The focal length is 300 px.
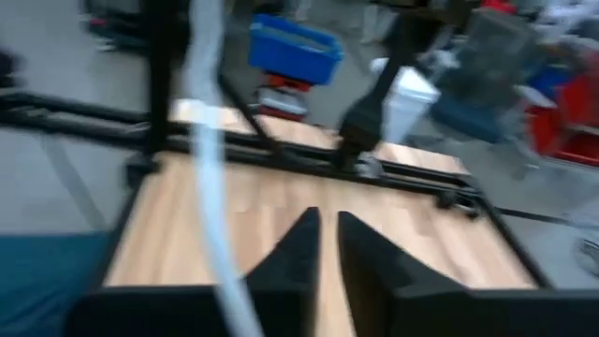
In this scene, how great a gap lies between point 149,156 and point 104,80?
1.719 meters

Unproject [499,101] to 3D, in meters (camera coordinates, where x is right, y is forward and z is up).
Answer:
(1.403, 2.122, 0.486)

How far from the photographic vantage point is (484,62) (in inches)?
79.00

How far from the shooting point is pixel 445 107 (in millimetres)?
1938

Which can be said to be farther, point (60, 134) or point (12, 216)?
point (12, 216)

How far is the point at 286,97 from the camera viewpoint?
2165mm

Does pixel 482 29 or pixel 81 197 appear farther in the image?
pixel 482 29

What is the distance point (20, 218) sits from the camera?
1103 mm

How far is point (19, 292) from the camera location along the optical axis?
40.7 centimetres

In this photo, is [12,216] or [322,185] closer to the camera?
[322,185]

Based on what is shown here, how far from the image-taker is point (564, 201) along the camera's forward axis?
2.628m

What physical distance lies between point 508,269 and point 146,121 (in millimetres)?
718

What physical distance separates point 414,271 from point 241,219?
434 mm

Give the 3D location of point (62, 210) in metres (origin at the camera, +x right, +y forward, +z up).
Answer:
(-0.935, 1.176, -0.156)

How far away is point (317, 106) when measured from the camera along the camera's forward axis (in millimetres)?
2460

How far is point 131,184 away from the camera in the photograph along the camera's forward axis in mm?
466

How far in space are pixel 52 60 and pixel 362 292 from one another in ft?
7.978
